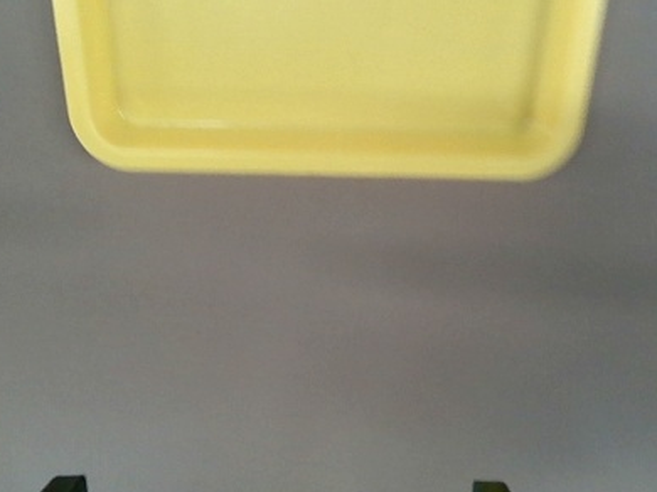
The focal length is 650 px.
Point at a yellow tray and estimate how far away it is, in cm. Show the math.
Position in the image: (383, 12)
Edges: (56, 13), (602, 13)
Size in the image = 602 - 56 = 546 px
Physical size ≈ 33.4 cm
Distance = focal length * physical size / size in the image = 650 * 33.4 / 546 = 39.8 cm
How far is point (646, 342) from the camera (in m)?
0.526
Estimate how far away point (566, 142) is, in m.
0.430
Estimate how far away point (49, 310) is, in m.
0.516
